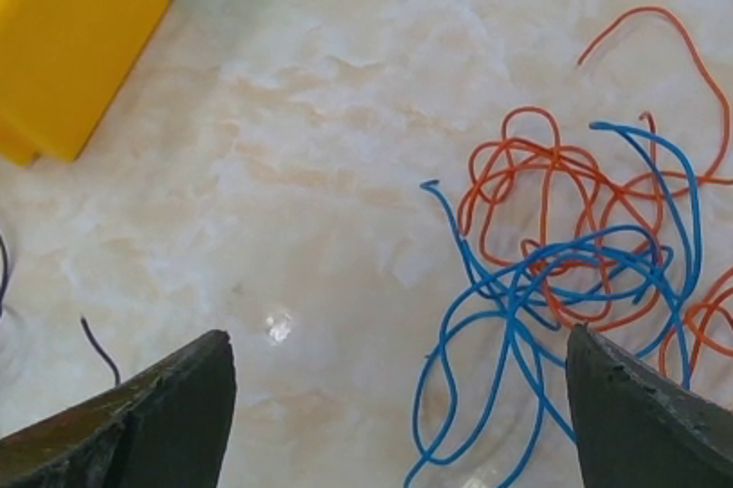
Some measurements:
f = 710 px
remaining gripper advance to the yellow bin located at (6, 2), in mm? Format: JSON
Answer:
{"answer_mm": 164}
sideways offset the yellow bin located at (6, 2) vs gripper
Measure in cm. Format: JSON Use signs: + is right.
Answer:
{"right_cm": -15.4}
